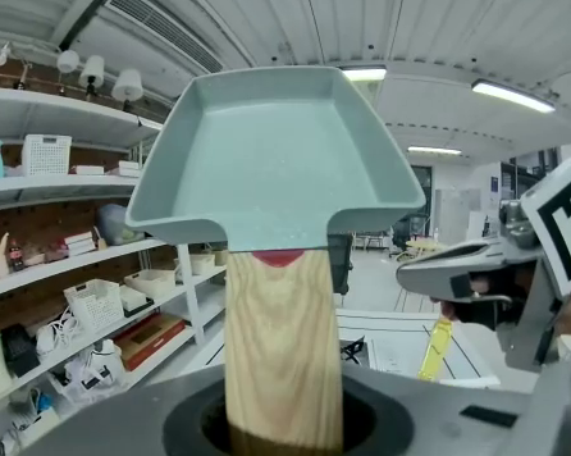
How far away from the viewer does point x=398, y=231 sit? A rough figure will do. 451 centimeters
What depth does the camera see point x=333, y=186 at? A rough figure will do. 13 centimeters
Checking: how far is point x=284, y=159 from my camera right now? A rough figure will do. 14 centimeters
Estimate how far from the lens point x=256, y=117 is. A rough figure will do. 17 centimeters
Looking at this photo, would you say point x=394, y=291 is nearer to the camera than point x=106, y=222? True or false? false
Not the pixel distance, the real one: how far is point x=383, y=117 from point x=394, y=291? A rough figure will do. 304 centimeters
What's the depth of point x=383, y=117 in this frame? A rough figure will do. 319 centimeters
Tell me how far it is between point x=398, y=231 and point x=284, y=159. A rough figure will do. 520 centimeters
